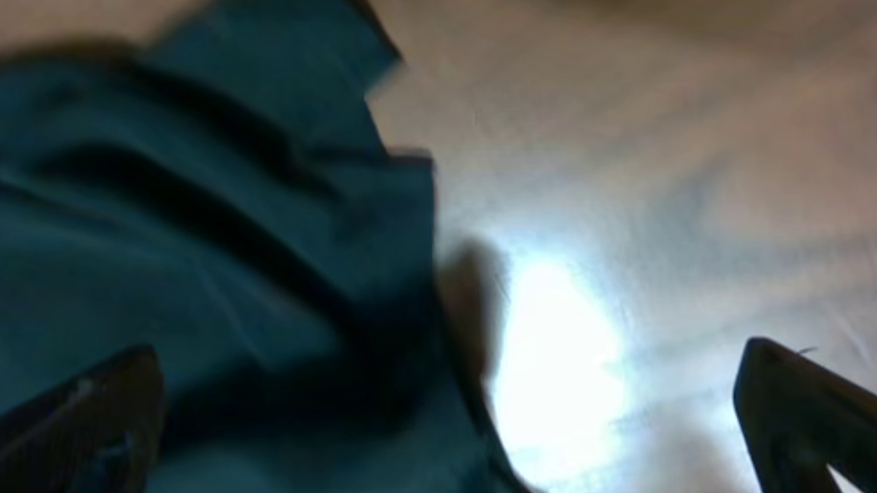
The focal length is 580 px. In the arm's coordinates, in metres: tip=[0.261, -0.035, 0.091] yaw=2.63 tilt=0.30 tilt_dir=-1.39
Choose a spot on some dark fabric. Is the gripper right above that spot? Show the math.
Dark fabric: pixel (160, 199)
Where the gripper would land: (506, 220)
Error right in the picture ≈ -0.118 m
Error up in the picture ≈ 0.005 m
Picture right, in the arm's axes = (cos(yaw), sin(yaw)) = (cos(2.63), sin(2.63)) = (-0.872, 0.490)
Picture up, in the arm's axes = (-sin(yaw), cos(yaw)) = (-0.490, -0.872)
Move = error right * picture right + error up * picture up = -0.118 * (-0.872, 0.490) + 0.005 * (-0.490, -0.872) = (0.100, -0.062) m
Goal = tip + move = (0.261, -0.035) + (0.100, -0.062) = (0.361, -0.097) m
Distance to move = sqrt(0.100^2 + (-0.062)^2) = 0.118 m
Lined up (within 0.02 m)? 0.118 >= 0.02, so no
